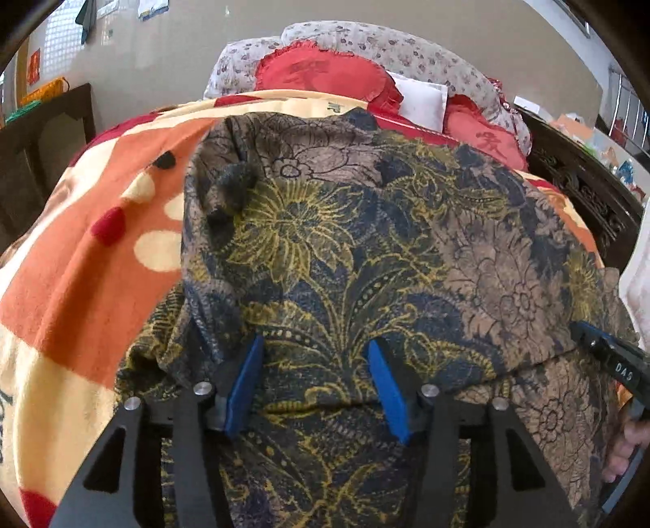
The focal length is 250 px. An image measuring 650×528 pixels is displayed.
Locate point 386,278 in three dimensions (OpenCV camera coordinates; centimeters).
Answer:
(4.2, 0.1, 14.0)

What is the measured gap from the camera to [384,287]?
137 mm

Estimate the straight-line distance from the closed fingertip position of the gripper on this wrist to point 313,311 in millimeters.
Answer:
21

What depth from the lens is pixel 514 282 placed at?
0.153 m

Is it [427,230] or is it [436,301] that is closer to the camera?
[436,301]

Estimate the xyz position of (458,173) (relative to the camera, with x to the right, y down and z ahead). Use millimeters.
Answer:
(137, -99, 193)

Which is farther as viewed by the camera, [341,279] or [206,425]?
[341,279]

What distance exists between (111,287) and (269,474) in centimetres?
12.6

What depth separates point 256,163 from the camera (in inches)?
6.52

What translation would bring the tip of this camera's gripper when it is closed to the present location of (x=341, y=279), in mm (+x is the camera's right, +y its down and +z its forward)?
(15, -34, 4)

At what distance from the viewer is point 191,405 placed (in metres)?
0.064

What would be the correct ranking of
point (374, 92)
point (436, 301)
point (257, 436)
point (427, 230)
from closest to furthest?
point (257, 436)
point (436, 301)
point (427, 230)
point (374, 92)

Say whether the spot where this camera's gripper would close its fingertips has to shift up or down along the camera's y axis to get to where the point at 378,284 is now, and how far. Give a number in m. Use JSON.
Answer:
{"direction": "up", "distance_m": 0.031}

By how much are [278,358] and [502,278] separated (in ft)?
0.569

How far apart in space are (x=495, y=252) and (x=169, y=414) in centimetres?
23.3

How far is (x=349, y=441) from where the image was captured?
0.288 ft

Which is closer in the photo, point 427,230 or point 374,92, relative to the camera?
point 427,230

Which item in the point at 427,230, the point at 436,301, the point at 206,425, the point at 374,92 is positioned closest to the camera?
the point at 206,425

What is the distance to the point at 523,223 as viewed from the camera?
0.583ft

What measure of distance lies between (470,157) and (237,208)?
0.251 metres

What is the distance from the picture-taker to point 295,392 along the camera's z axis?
98 millimetres

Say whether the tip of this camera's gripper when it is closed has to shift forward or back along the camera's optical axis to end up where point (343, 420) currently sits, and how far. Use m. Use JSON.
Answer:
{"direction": "back", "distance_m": 0.037}

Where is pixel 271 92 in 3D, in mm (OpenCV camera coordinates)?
(-72, -315, 334)

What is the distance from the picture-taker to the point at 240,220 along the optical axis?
149 mm

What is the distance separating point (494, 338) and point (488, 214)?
0.118 m

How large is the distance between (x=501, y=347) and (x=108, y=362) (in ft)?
0.732

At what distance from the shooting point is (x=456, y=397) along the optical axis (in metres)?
0.102
